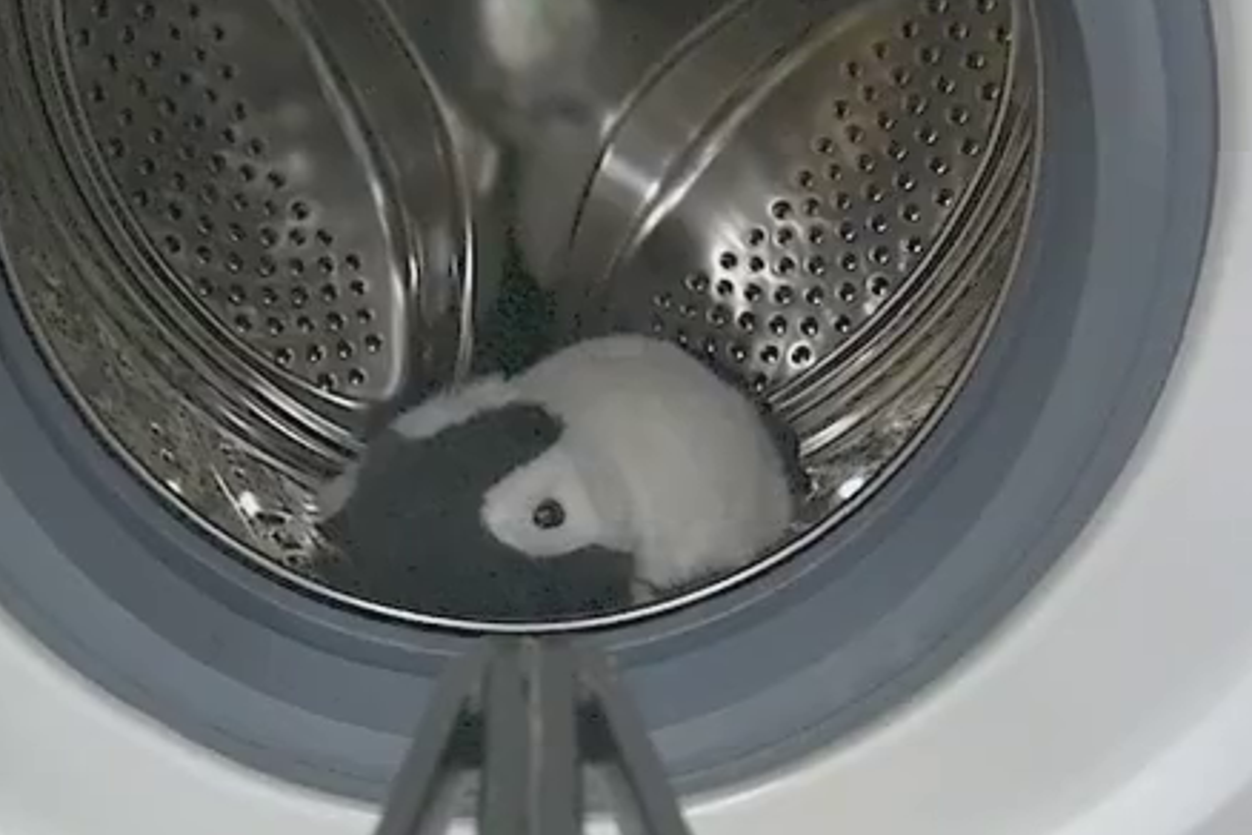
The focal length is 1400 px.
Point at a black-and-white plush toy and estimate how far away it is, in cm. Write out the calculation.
Position in the image: (615, 513)
Endpoints: (327, 570), (765, 420)
Apparent span = √((765 - 327)² + (570 - 420)²) = 463 px
True span ≈ 15.7 cm
Distance from the camera = focal length · true span / apparent span = 1400 · 15.7 / 463 = 47.5 cm
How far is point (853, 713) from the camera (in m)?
0.402
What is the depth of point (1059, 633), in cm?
38.9
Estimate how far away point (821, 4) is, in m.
0.379
